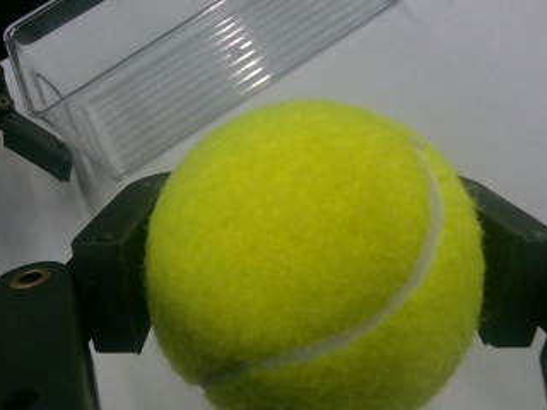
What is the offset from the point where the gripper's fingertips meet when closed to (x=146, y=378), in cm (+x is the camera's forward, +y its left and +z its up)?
(8.0, 7.5, -8.4)

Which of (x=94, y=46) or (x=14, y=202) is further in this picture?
(x=94, y=46)

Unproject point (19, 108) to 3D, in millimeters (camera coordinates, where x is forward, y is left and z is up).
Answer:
(285, 196, 75)

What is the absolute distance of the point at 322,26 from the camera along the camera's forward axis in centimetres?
27.9

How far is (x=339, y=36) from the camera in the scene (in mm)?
272

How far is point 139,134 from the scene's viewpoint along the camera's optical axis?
0.272 meters

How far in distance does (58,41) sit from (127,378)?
0.237 m

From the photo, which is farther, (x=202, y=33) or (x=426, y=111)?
(x=202, y=33)

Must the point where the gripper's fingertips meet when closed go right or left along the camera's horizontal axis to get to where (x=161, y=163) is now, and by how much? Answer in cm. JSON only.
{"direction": "left", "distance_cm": 8.6}

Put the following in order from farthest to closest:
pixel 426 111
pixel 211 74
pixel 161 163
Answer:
pixel 211 74 > pixel 161 163 > pixel 426 111

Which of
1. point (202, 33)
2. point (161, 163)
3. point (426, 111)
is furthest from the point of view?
point (202, 33)

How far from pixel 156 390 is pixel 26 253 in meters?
0.138

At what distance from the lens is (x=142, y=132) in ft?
0.892

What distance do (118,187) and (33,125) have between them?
6.9 centimetres

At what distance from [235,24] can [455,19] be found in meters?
0.166

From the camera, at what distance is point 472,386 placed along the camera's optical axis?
0.158 metres

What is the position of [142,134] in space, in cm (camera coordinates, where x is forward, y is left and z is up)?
(27.1, 9.6, 5.2)

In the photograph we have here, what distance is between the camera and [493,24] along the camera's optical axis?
24.6 cm

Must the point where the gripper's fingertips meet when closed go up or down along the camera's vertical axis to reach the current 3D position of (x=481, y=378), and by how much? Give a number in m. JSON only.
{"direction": "down", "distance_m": 0.068}

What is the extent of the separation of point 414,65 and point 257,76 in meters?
0.109

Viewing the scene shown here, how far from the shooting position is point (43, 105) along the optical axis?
0.219 m

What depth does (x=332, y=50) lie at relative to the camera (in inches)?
10.59

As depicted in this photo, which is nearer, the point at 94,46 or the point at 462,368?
the point at 462,368

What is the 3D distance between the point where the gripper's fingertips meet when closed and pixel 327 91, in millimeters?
166

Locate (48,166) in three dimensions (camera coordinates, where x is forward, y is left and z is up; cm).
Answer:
(21.0, 12.8, 2.2)

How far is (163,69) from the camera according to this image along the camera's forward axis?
299 millimetres

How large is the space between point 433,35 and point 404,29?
0.81 inches
